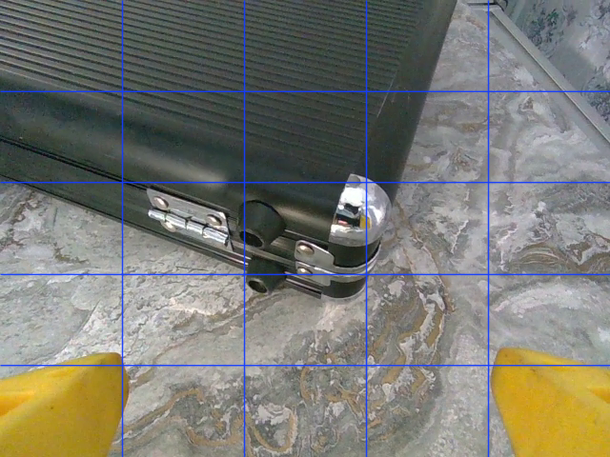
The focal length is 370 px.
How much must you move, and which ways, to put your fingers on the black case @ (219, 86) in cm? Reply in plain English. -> Getting the fingertips onto the black case @ (219, 86) requires moving 3.3 centimeters to the left, 6.1 centimeters up and 7.6 centimeters forward.
